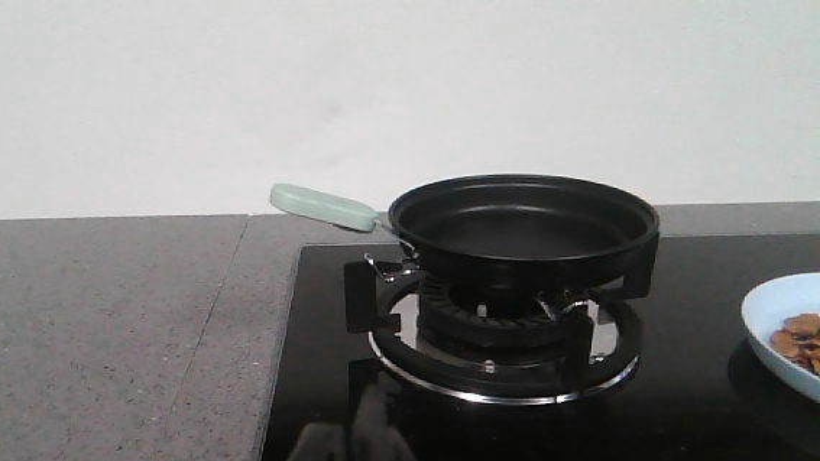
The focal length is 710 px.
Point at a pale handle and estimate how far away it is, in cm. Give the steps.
Position in the image: (323, 205)
Endpoints: (269, 193), (376, 221)
Size in pixels = √((376 − 269)² + (221 − 193)²) = 111 px
Real size ≈ 6.3 cm
Distance = focal length × real size ÷ size in pixels = 710 × 6.3 ÷ 111 = 40.3 cm
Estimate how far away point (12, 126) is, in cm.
68.7
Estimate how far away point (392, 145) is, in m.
0.70
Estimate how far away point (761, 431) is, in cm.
38.3
